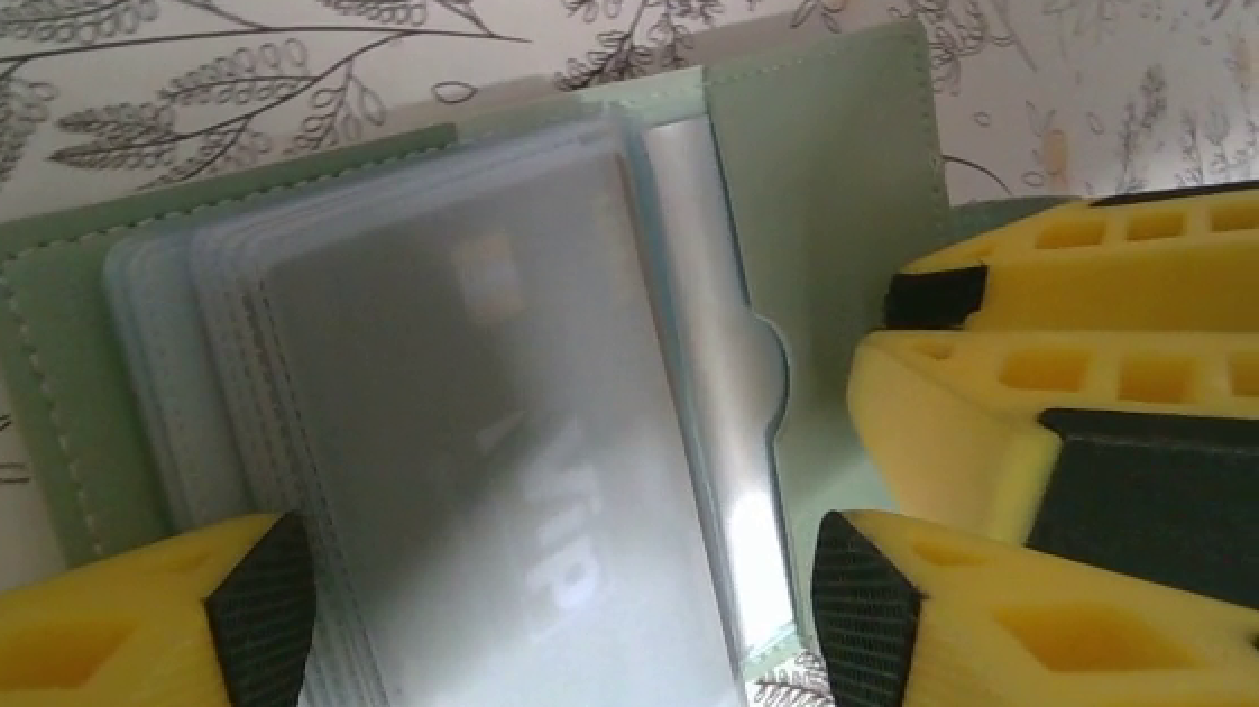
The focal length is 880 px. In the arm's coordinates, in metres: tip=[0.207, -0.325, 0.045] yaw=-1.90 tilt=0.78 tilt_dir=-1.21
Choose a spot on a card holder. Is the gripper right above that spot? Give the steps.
Card holder: pixel (822, 120)
Going straight down, the gripper lands at: (449, 500)
Gap right in the image ~ 0.076 m
Gap up in the image ~ 0.055 m
Image right, in the arm's axes = (cos(yaw), sin(yaw)) = (cos(-1.90), sin(-1.90)) = (-0.323, -0.946)
Image up, in the arm's axes = (-sin(yaw), cos(yaw)) = (0.946, -0.323)
Move = gap right * image right + gap up * image up = 0.076 * (-0.323, -0.946) + 0.055 * (0.946, -0.323) = (0.027, -0.090) m
Goal = tip + move = (0.207, -0.325) + (0.027, -0.090) = (0.234, -0.415) m
Distance to move = sqrt(0.027**2 + (-0.090)**2) = 0.094 m
Lined up (within 0.02 m)? 0.094 >= 0.02, so no
